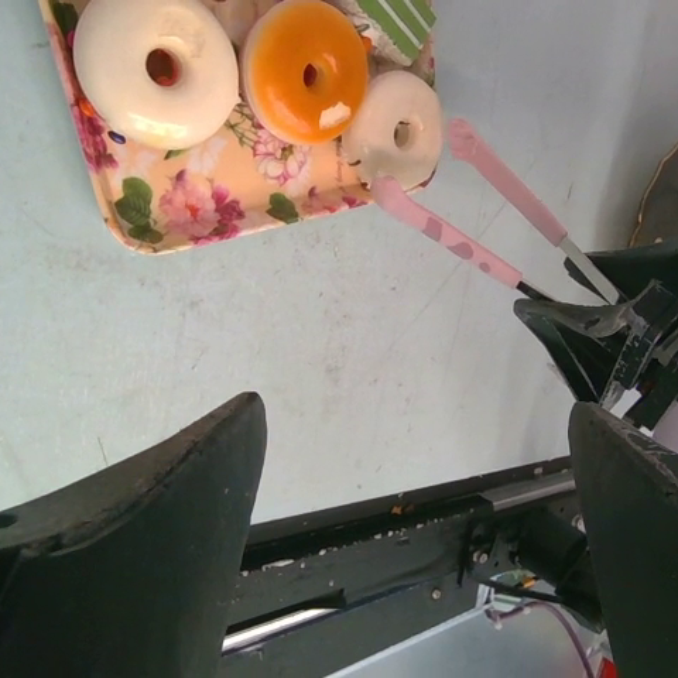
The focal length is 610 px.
Sideways bump of the orange sweet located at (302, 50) with the gripper: leading edge is right or left, camera view? Answer: Left
Suppose another picture is butted against this photo's right edge. Is the tray located at (215, 191) nearer that shared border than the opposite edge? Answer: No
In a right-to-left scan of the image, is the tray located at (215, 191) met before or after the midpoint? Answer: After
